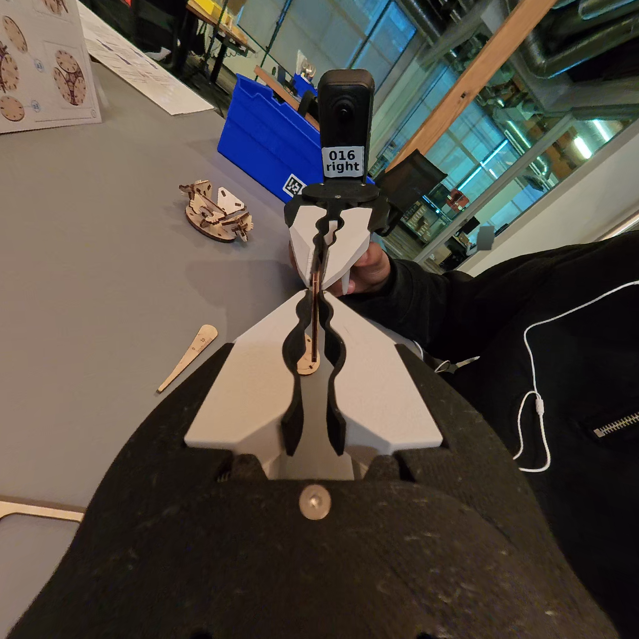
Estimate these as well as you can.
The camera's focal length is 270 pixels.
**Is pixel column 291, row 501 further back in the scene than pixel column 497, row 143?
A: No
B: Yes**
A

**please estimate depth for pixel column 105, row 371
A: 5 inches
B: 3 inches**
A

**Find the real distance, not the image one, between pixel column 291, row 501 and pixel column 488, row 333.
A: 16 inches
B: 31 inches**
A

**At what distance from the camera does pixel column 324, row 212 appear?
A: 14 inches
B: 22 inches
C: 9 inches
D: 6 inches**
C

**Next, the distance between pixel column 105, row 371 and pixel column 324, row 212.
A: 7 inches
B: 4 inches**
A

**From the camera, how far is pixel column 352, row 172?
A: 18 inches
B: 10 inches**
B

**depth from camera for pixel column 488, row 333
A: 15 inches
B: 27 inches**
A

